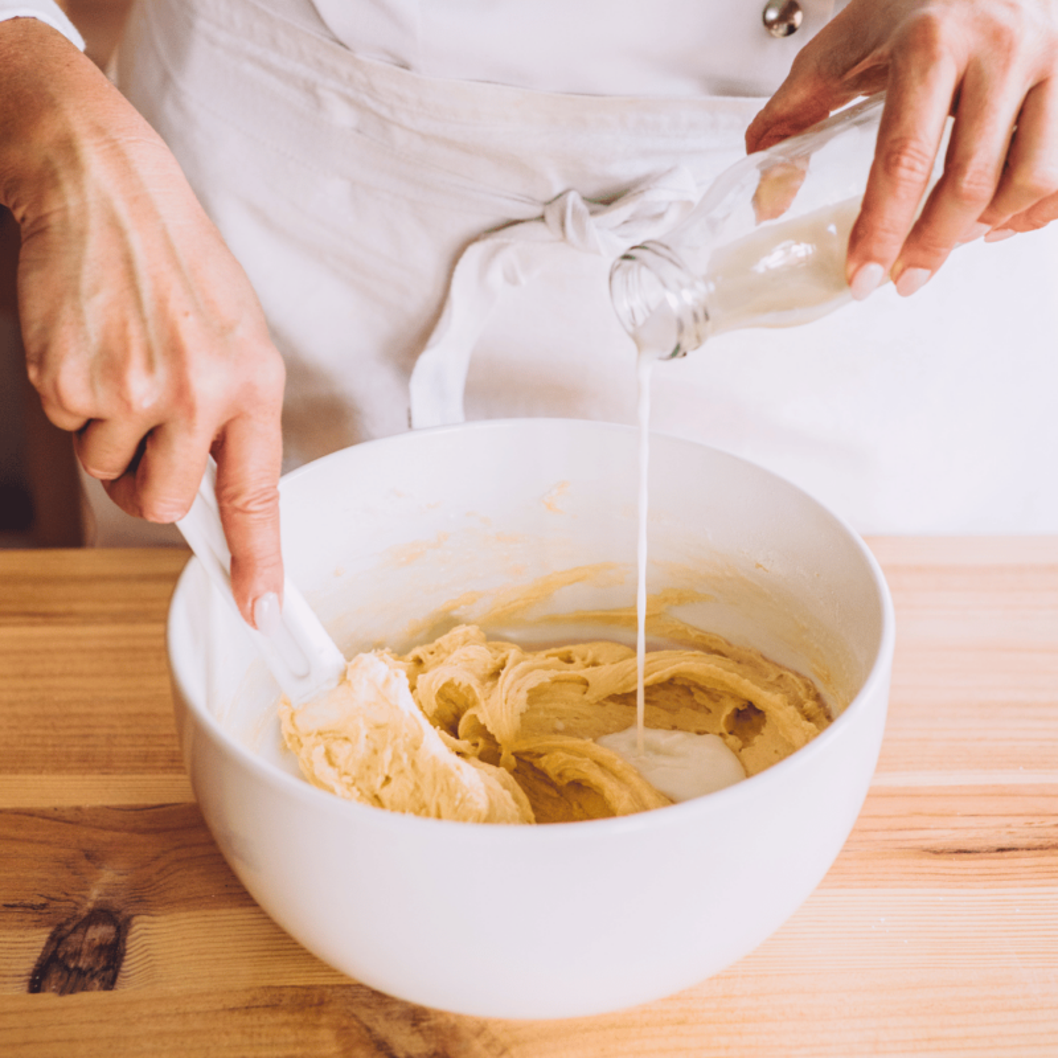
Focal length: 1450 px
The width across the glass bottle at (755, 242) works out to 6.2 centimeters.
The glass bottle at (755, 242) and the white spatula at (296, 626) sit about 22.3 centimeters from each other.
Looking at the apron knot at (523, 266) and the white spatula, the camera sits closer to the white spatula.
